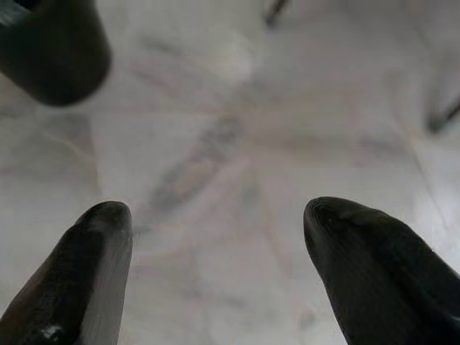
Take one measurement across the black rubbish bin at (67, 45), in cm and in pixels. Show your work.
Real span ≈ 22.5 cm
Edge pixels: (13, 81), (101, 24)
Span in the image = √((101 - 13)² + (81 - 24)²) = 105 px
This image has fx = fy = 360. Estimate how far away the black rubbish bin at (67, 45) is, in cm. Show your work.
Distance = focal length · real span / span in the image = 360 · 22.5 / 105 = 77.1 cm
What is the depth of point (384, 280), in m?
0.06
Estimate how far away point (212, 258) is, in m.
0.66
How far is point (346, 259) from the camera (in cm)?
7.6
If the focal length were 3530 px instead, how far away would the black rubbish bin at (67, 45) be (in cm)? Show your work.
Distance = focal length · real span / span in the image = 3530 · 22.5 / 105 = 756.4 cm
